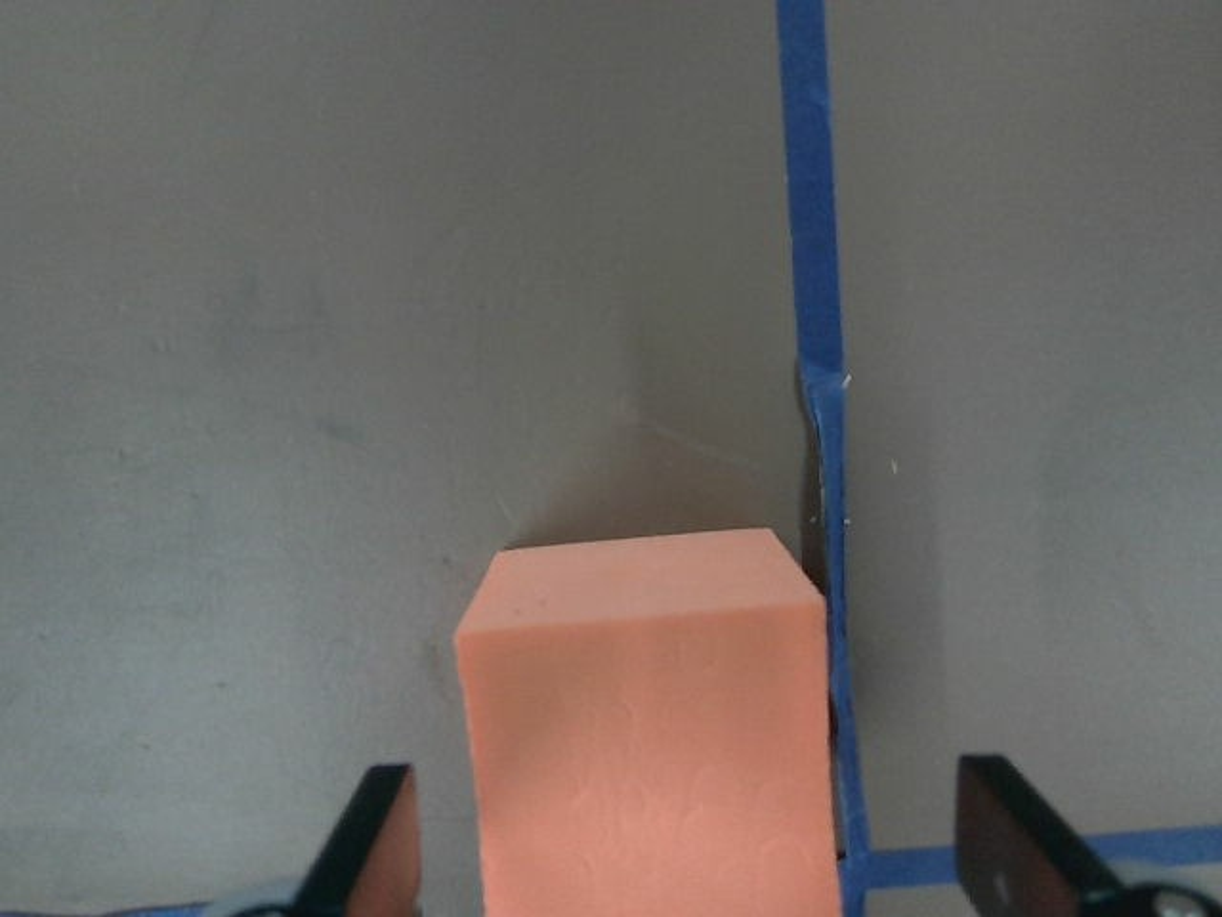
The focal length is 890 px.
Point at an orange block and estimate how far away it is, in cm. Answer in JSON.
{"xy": [642, 673], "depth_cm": 14.4}
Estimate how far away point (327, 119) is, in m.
0.189
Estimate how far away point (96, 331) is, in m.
0.196
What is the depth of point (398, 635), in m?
0.206
